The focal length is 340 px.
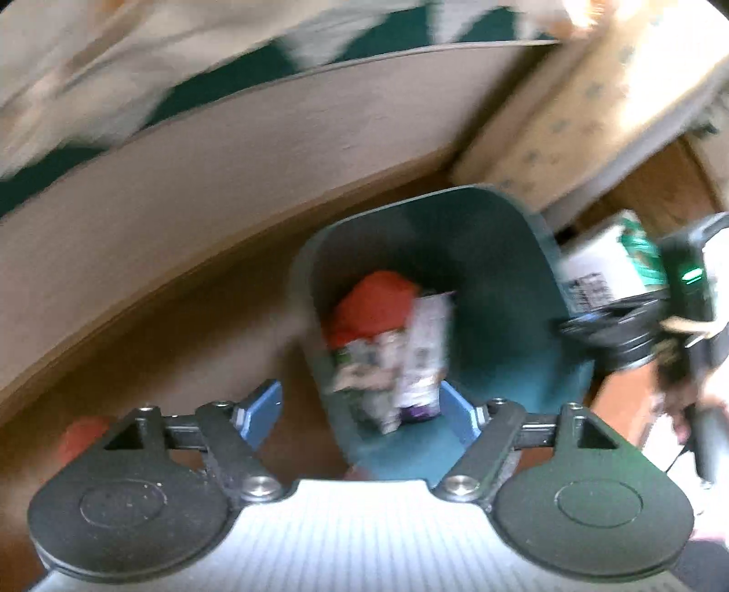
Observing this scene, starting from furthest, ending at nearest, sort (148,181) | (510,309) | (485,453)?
(510,309) → (148,181) → (485,453)

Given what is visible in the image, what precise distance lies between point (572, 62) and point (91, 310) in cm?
72.0

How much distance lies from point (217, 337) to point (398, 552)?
0.48m

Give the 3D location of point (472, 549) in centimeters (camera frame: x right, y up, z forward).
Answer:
(1.7, -3.9, 4.1)

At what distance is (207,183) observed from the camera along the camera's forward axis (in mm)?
315

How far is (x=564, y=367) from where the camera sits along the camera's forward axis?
28.8 centimetres

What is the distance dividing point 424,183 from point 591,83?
380 mm

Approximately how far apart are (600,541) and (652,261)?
0.58 meters

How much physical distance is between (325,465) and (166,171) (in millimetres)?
425

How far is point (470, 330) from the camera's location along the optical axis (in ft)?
1.43

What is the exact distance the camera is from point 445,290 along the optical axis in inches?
17.53

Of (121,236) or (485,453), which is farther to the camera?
(121,236)

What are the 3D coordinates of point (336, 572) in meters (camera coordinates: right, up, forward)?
(-0.004, -0.040, 0.038)

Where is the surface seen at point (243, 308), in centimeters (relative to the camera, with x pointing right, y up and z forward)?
(-18.2, -1.3, 48.6)

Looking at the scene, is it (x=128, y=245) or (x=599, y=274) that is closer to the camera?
(x=128, y=245)

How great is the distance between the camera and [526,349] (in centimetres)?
34.7

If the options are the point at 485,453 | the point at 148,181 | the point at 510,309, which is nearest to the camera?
the point at 485,453

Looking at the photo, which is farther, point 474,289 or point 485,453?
point 474,289

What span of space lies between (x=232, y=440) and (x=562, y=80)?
0.53m

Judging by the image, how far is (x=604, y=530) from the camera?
0.119 feet

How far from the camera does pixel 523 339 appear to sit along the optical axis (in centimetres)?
34.8

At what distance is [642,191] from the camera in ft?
1.44

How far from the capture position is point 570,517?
0.04 metres
